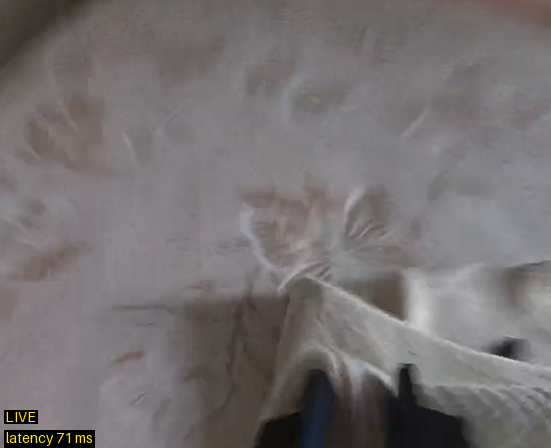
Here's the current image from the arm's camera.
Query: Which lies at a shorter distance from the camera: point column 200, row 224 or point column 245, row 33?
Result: Point column 200, row 224.
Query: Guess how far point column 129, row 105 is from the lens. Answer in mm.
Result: 401 millimeters.
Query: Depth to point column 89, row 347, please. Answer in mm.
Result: 259 millimeters.
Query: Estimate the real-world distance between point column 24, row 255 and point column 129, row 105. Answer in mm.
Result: 171 millimeters.
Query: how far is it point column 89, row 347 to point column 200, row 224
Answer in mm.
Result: 115 millimeters.
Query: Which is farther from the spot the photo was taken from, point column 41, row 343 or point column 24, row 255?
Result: Point column 24, row 255.
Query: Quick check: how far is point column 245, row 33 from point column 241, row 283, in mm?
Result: 328 millimeters.
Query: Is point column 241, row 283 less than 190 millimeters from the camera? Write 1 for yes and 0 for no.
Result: 0
